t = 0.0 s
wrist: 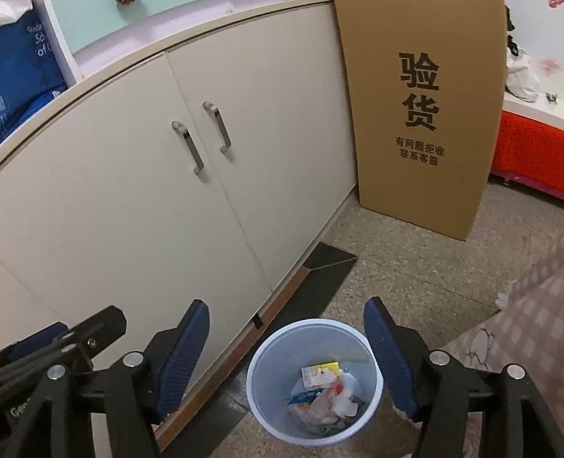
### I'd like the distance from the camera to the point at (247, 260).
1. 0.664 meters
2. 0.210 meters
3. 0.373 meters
1

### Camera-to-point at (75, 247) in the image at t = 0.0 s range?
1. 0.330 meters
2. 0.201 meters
1

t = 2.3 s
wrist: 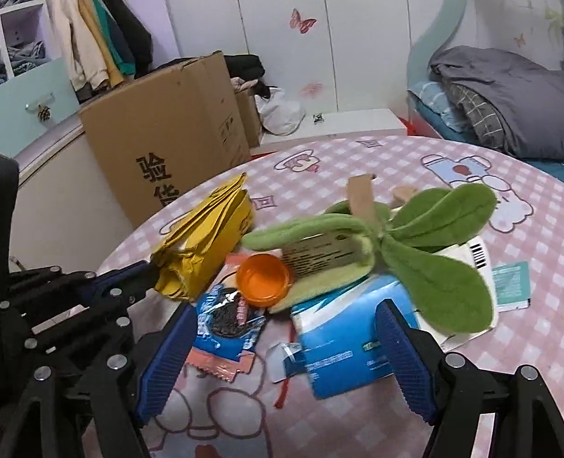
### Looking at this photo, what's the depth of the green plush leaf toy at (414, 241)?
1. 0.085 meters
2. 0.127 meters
2

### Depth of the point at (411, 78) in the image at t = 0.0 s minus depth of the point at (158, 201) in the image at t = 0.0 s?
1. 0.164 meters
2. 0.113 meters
1

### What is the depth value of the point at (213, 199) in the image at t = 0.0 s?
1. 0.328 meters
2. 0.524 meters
2

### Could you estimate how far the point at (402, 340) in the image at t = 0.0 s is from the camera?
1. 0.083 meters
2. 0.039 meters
1

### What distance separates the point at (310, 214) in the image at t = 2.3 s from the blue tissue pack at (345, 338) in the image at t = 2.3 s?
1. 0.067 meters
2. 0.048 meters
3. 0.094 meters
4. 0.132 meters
4

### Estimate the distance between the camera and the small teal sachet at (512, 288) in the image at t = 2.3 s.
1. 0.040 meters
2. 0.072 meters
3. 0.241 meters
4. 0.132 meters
4

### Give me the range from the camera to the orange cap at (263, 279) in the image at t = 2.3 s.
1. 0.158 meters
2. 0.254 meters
1

